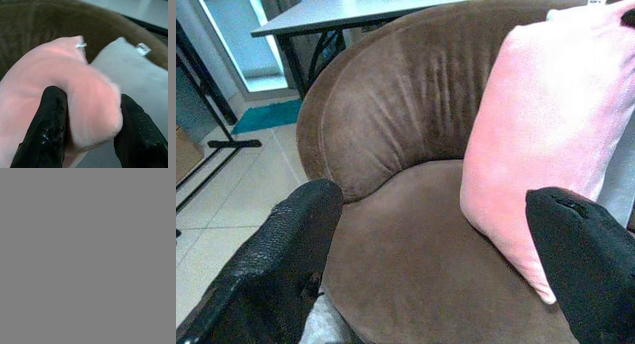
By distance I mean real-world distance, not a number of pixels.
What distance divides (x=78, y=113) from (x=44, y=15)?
513 millimetres

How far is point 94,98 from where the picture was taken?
0.217 ft

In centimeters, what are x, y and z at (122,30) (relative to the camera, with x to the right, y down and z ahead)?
(11.9, -16.6, 44.7)

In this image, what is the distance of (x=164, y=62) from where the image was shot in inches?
15.35

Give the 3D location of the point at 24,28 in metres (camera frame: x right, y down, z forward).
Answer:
(-0.213, -0.199, 0.497)

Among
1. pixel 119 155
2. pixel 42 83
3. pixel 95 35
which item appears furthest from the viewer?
pixel 95 35

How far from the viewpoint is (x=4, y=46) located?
50.3cm

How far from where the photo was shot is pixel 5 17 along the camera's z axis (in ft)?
1.59

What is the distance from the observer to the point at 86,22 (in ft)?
1.52

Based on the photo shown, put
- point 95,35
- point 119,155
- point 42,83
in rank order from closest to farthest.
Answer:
point 119,155, point 42,83, point 95,35

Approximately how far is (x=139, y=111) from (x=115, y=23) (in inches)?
17.69

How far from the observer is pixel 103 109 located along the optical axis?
0.06 m

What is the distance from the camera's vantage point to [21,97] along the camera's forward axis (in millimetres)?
109

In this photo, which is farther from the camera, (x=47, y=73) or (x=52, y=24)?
(x=52, y=24)

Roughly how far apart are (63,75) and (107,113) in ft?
0.14

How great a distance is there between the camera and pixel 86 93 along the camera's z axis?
0.225ft

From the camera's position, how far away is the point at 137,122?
0.207 ft

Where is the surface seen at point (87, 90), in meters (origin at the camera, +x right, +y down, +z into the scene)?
(0.002, 0.003, 0.069)

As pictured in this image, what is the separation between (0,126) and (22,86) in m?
0.03

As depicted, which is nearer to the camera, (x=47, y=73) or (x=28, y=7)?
(x=47, y=73)

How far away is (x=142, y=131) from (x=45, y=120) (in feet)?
0.13

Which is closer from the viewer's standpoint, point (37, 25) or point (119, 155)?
point (119, 155)

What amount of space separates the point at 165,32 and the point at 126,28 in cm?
17.7
